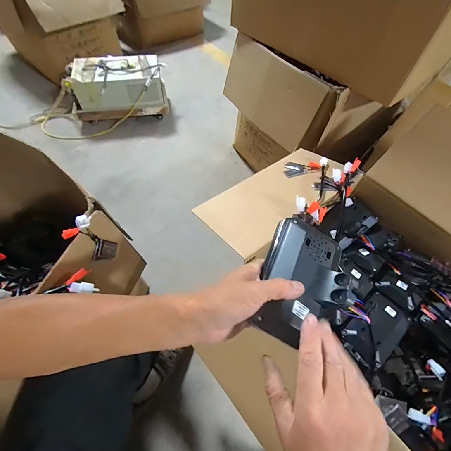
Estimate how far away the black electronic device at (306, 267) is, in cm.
31.0
